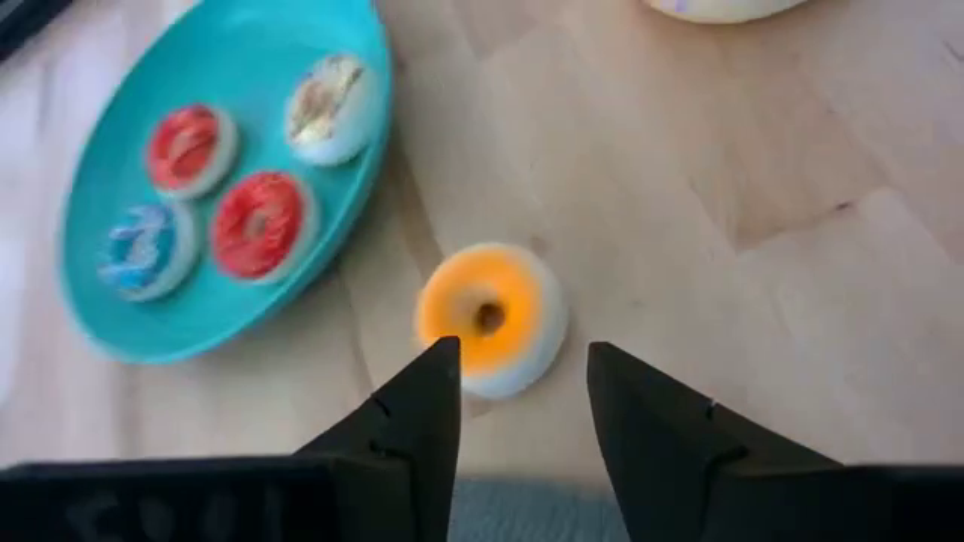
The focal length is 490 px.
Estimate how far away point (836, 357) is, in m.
0.141
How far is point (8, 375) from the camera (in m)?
0.296
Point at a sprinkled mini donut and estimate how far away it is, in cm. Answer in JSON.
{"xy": [192, 148], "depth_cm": 23.7}
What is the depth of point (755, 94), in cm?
17.9
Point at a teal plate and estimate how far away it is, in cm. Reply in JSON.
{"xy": [232, 57], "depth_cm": 27.3}
